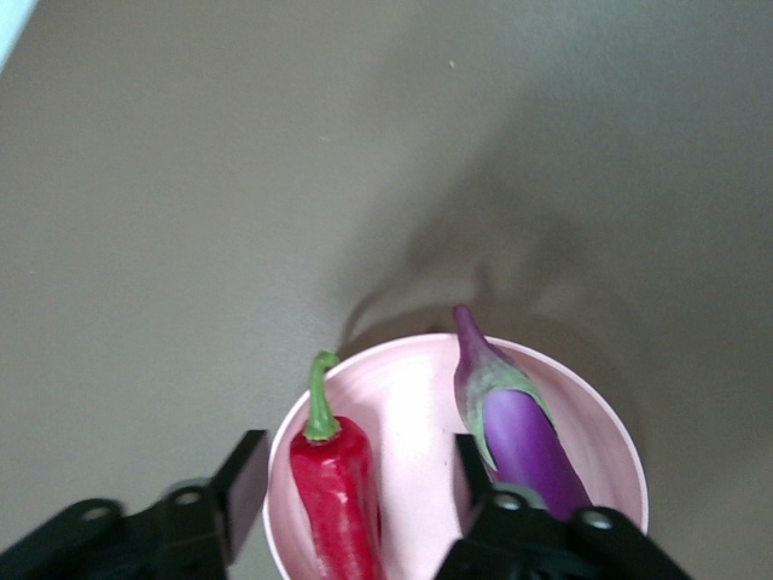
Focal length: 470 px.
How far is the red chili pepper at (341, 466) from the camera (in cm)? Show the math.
Physical size ~ 4.0 cm
Opposite edges: (292, 473), (371, 462)
Size in the image = sqrt((371 - 292)**2 + (473 - 462)**2) = 80 px
Distance from the camera = focal length * physical size / size in the image = 470 * 4.0 / 80 = 23.5 cm
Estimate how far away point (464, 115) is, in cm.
23.1
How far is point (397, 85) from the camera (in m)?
0.231
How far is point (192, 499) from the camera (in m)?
0.113
